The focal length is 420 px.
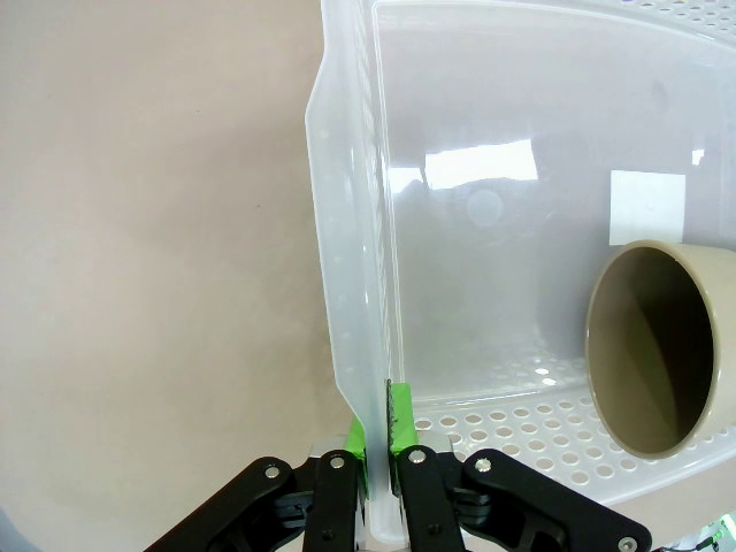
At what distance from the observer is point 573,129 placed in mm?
161

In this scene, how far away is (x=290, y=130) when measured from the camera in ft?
0.546

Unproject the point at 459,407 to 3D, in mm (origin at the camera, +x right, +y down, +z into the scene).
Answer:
(44, 60, 190)

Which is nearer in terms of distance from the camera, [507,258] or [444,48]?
[444,48]

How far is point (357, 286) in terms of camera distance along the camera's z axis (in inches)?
3.88

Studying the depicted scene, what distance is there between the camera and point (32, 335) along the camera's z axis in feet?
0.665

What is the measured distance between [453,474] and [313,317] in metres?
0.111

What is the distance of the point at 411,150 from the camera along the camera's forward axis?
0.539 feet

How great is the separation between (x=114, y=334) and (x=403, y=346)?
15.5cm

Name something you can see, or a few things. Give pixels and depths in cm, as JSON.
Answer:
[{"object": "tan cup", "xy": [661, 345], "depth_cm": 17.0}]

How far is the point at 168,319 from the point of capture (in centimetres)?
19.4

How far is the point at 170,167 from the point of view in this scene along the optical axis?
0.564ft

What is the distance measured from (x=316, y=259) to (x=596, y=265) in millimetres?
131

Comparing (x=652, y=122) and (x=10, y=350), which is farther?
(x=10, y=350)

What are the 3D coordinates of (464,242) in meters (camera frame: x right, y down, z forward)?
(0.041, -0.017, 0.175)

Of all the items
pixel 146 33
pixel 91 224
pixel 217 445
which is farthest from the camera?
pixel 217 445

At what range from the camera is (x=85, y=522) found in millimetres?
258

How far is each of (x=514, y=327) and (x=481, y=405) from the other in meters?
0.041
